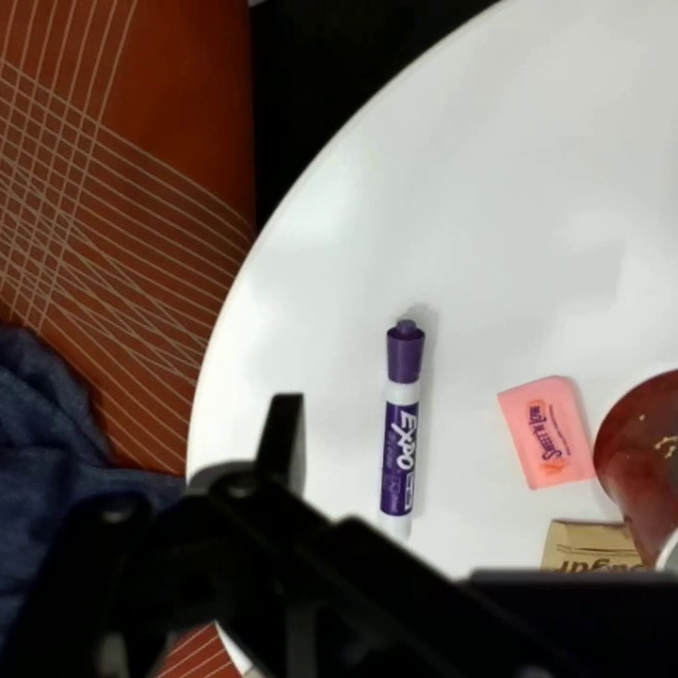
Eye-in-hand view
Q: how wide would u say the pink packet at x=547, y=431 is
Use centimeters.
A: 3.6 cm
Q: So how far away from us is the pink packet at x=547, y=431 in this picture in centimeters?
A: 34.8 cm
